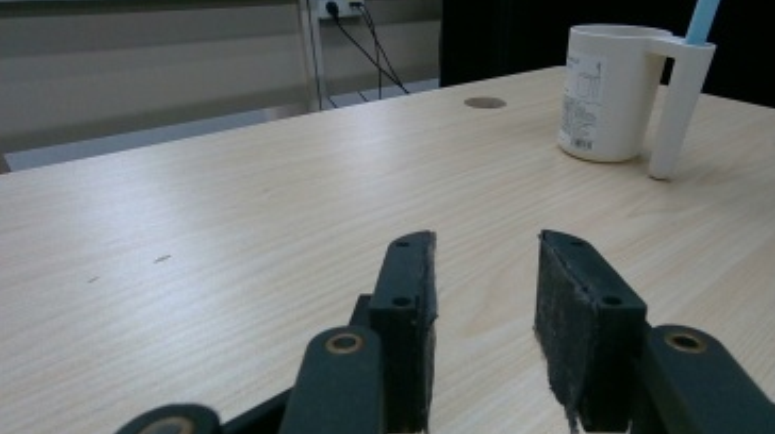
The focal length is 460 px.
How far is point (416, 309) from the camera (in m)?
0.075
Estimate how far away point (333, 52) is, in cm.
164.2
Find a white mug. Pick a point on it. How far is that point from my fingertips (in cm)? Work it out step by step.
Where the fingertips would meet: pixel (488, 266), depth ≈ 11.4 cm
White mug: pixel (616, 52), depth ≈ 33.1 cm
Forward = object depth − fingertip depth = 33.1 − 11.4 = 21.7 cm
Right of the fingertips ≈ 11.1 cm
Down from the fingertips ≈ -14.0 cm
Distance = √(forward² + right² + down²) = √(21.7² + 11.1² + (-14.0)²) = 28.1 cm
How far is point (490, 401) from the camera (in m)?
0.178
